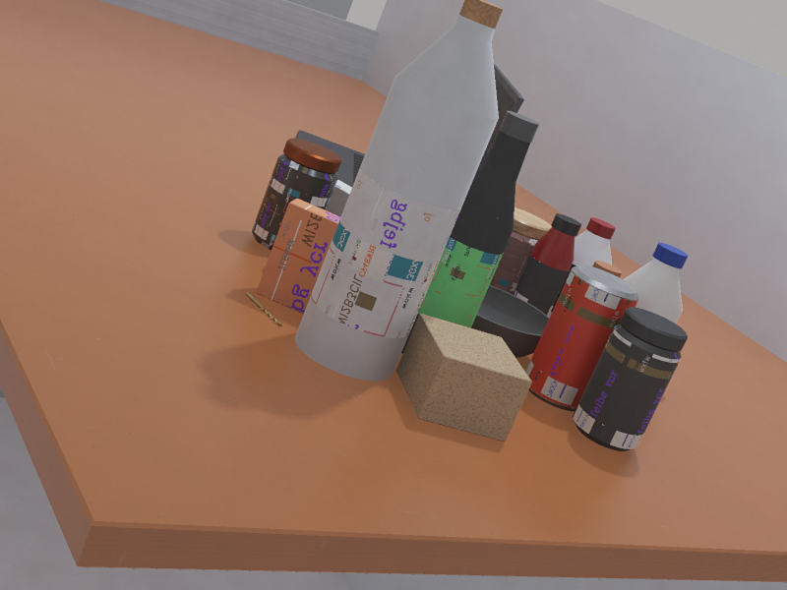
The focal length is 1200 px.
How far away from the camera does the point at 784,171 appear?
1668 mm

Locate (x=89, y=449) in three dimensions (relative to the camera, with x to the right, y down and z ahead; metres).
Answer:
(-0.179, 0.091, 0.705)

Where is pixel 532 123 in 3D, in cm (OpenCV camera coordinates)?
(11.8, -14.5, 101.4)

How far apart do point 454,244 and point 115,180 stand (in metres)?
0.398

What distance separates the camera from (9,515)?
2162 mm

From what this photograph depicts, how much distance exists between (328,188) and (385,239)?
0.274 m

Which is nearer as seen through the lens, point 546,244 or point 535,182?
point 546,244

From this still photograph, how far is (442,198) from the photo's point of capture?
36.62 inches

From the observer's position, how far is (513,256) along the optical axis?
1310 millimetres

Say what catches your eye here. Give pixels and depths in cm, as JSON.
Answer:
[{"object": "jar", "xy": [296, 180], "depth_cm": 118.0}]

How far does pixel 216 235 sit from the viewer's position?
46.68 inches

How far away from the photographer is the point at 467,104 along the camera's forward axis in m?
0.907

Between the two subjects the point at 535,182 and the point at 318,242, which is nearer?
the point at 318,242

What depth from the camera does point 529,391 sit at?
1103 mm

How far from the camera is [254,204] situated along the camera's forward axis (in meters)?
1.347

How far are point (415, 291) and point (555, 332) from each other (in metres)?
0.179

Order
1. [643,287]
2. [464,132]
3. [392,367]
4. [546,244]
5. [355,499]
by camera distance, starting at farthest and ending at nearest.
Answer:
[546,244], [643,287], [392,367], [464,132], [355,499]

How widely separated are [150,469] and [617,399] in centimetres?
45.9
